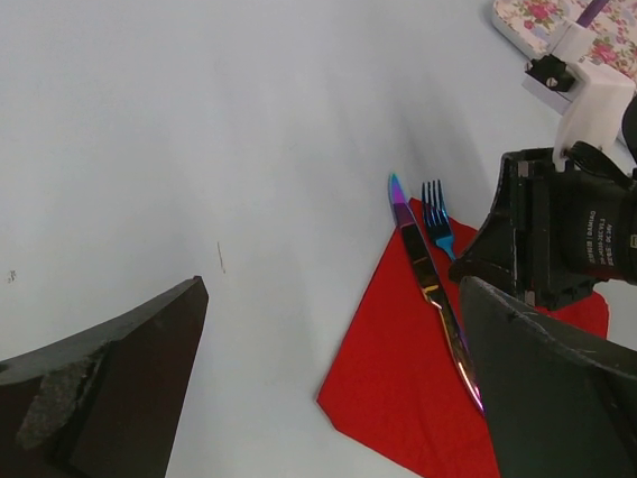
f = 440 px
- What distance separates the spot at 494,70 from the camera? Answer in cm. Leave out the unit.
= 45.5
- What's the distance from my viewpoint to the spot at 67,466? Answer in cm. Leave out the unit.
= 7.6
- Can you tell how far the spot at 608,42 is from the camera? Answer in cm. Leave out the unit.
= 50.3
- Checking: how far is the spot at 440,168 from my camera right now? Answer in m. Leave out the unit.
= 0.396
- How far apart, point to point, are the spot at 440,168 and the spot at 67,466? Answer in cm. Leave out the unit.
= 36.9
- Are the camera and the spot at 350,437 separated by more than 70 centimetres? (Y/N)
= N
